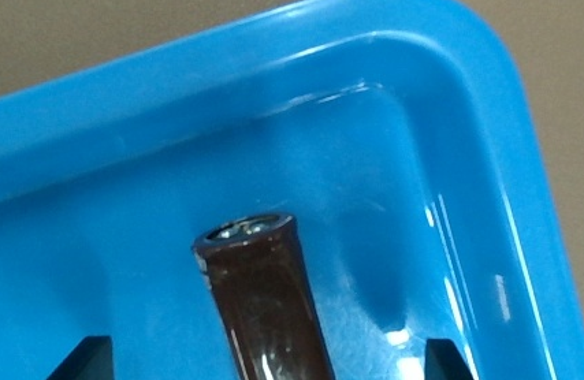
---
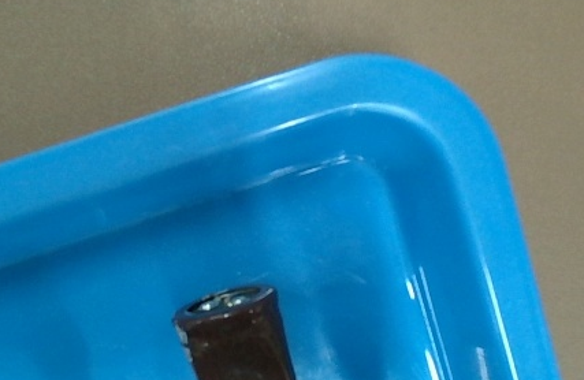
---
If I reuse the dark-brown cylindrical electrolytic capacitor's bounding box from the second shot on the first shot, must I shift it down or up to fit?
up
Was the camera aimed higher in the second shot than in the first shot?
yes
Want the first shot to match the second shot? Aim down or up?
up
